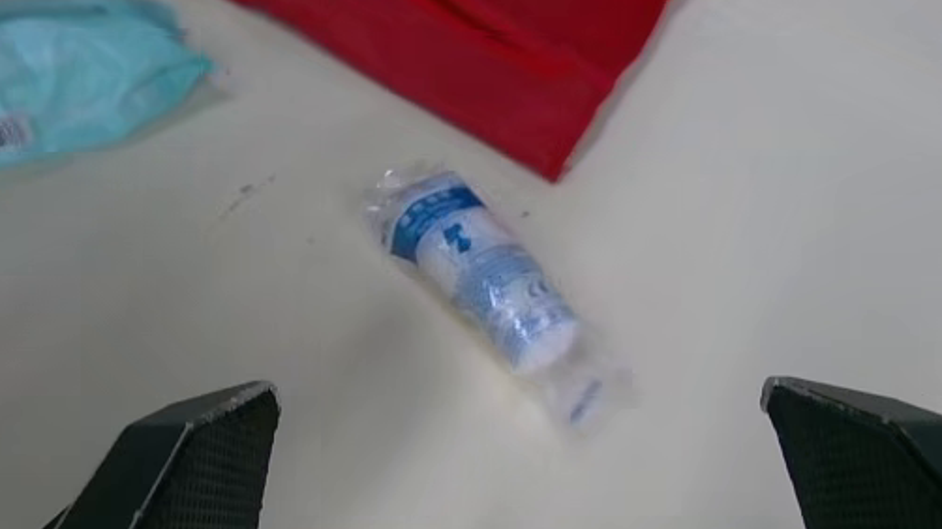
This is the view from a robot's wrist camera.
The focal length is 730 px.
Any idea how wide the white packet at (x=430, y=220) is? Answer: The white packet at (x=430, y=220): about 28 millimeters.
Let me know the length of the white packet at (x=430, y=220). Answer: It measures roughly 114 millimeters.
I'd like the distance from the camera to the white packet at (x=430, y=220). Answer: Its depth is about 234 millimeters.
